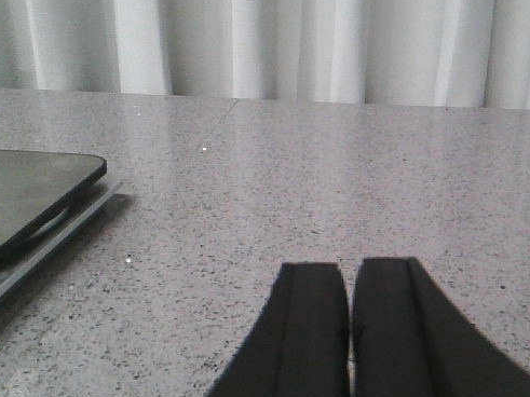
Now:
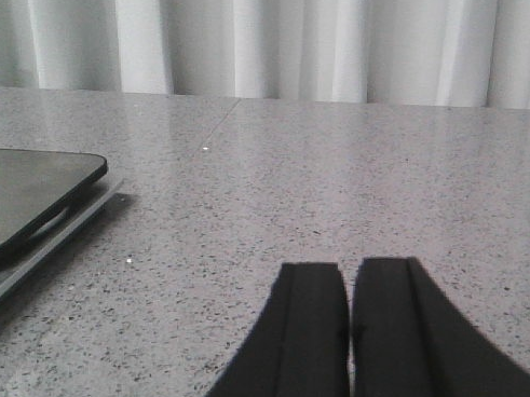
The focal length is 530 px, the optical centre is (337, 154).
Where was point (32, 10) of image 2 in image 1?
[31, 11]
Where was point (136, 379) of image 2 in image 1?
[136, 377]
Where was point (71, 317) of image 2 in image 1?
[71, 316]
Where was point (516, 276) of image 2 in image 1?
[512, 275]
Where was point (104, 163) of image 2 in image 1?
[103, 164]
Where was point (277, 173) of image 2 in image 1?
[276, 173]
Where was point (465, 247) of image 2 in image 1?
[462, 246]
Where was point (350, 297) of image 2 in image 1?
[349, 296]
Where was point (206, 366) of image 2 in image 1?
[205, 364]
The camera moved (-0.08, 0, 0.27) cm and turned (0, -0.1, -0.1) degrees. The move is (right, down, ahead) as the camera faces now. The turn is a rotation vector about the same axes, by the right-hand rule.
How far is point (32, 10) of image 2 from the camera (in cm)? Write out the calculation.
In image 1: (31, 11)
Lens distortion: small
With the camera's turn undone = (31, 11) rotated by (0, 0.1, 0.1) degrees = (32, 11)
Shift in y = 11 - 10 = 1 px, too small to triangulate
Estimated depth: about 67.2 cm
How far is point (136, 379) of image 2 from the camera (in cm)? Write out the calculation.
In image 1: (136, 377)
Lens distortion: small
With the camera's turn undone = (136, 377) rotated by (0, 0.1, 0.1) degrees = (137, 377)
Shift in y = 377 - 379 = -2 px, too small to triangulate
Estimated depth: about 23.4 cm
